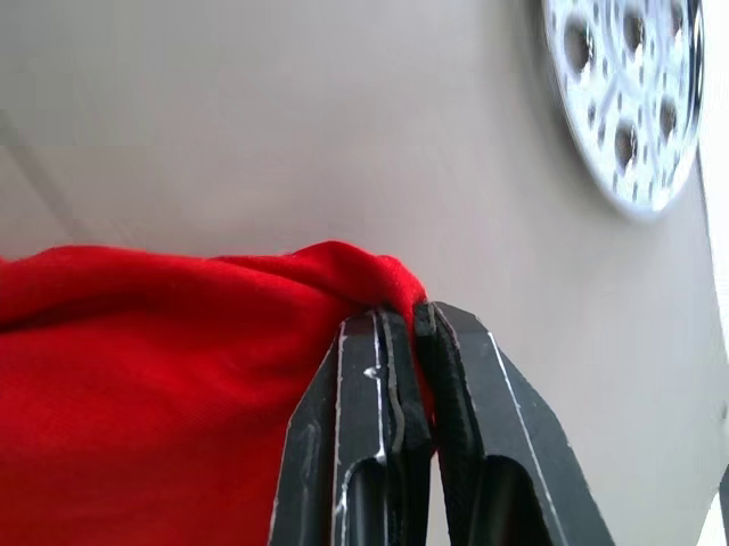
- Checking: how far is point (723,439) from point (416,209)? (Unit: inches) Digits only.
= 15.7
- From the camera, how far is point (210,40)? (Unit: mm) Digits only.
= 101
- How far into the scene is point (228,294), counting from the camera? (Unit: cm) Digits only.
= 9.1
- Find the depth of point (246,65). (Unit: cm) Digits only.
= 10.7
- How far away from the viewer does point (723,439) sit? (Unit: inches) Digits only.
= 14.5
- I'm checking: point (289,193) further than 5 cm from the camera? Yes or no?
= Yes
